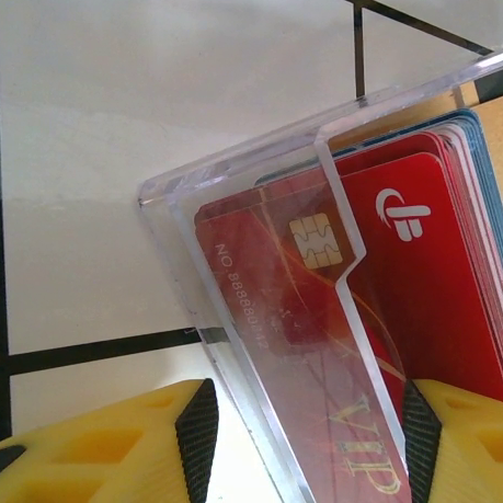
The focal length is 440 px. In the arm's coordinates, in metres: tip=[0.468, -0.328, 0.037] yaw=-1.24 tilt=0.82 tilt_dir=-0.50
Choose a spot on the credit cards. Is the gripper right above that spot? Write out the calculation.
Credit cards: at (436, 274)
Spot straight below the gripper: (306, 399)
Gap right in the image: about 0.008 m
Gap up in the image: about 0.028 m
Image right, in the arm's axes = (cos(yaw), sin(yaw)) = (cos(-1.24), sin(-1.24)) = (0.325, -0.946)
Image up, in the arm's axes = (-sin(yaw), cos(yaw)) = (0.946, 0.325)
Move = gap right * image right + gap up * image up = 0.008 * (0.325, -0.946) + 0.028 * (0.946, 0.325) = (0.029, 0.002) m
Goal = tip + move = (0.468, -0.328) + (0.029, 0.002) = (0.497, -0.326) m
Distance to move = sqrt(0.029^2 + 0.002^2) = 0.029 m
Lined up (within 0.02 m)? 0.029 >= 0.02, so no
